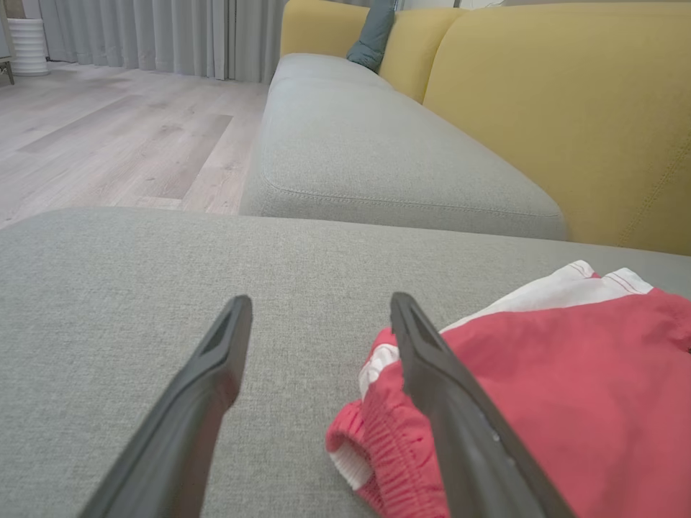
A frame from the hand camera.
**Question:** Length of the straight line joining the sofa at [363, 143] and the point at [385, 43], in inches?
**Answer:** ~69.4 inches

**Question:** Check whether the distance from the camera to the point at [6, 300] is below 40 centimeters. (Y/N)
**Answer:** Y

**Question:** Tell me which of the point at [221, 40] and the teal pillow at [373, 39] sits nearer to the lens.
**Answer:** The teal pillow at [373, 39]

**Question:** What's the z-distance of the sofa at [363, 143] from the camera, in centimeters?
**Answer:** ~65.9 centimeters

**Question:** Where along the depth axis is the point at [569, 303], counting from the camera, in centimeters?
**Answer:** ~26.7 centimeters

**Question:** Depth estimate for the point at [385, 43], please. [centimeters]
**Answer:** ~207.8 centimeters

